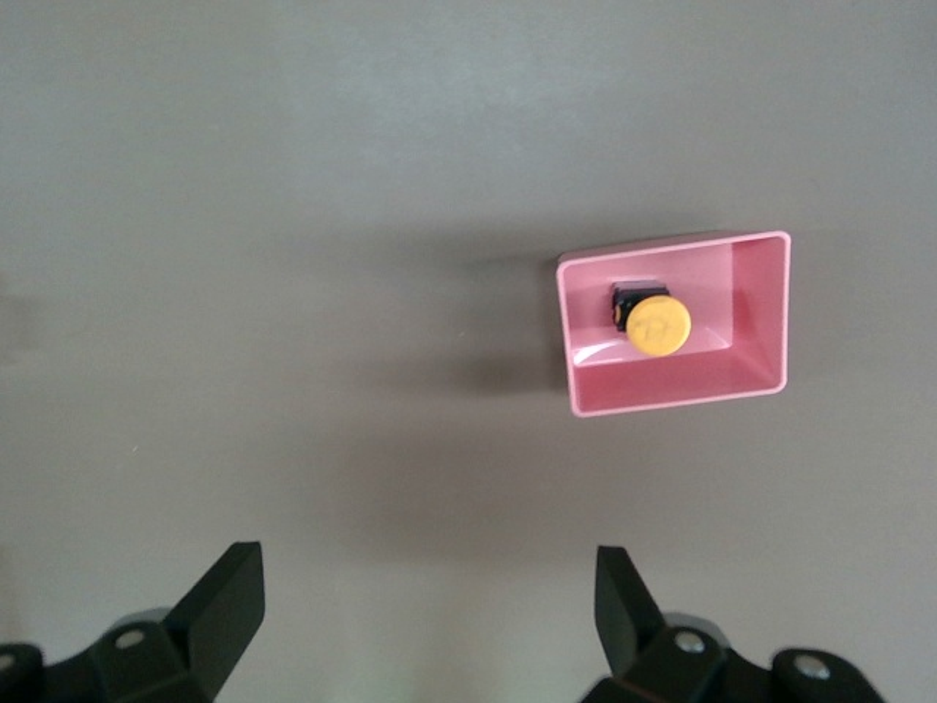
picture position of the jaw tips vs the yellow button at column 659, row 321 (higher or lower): Lower.
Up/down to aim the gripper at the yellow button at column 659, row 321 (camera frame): Up.
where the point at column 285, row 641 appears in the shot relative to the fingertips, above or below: Below.
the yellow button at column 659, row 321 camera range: 13.8 in.
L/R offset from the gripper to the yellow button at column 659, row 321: Right by 5.1 in.
